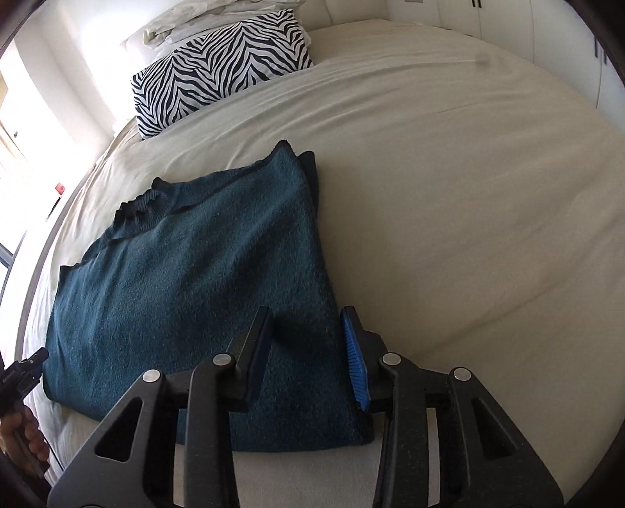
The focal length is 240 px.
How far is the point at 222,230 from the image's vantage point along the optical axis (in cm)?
18.7

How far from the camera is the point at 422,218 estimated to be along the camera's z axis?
16.9cm

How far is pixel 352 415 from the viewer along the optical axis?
94 millimetres

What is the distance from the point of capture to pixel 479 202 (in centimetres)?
16.0

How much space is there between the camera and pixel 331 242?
0.181 metres

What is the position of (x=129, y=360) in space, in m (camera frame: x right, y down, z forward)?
(-0.138, 0.083, 0.133)

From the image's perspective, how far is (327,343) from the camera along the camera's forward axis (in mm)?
116

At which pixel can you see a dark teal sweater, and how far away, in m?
(188, 281), 0.158 m

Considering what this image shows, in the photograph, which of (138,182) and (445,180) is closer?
(445,180)

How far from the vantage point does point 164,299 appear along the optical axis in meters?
0.152

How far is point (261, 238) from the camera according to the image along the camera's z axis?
0.164 meters

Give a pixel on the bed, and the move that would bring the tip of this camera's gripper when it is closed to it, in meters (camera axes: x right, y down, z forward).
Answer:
[449,176], offset (0.126, -0.104, 0.052)

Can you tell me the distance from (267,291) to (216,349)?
0.159ft

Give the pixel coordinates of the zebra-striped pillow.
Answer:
(219, 67)

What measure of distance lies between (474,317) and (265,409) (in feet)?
0.443

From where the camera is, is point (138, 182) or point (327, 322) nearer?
point (327, 322)

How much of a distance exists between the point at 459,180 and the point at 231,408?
226 mm

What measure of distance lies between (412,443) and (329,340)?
77 mm

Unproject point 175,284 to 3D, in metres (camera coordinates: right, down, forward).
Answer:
(-0.098, 0.024, 0.159)

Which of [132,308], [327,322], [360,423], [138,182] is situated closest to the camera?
[360,423]
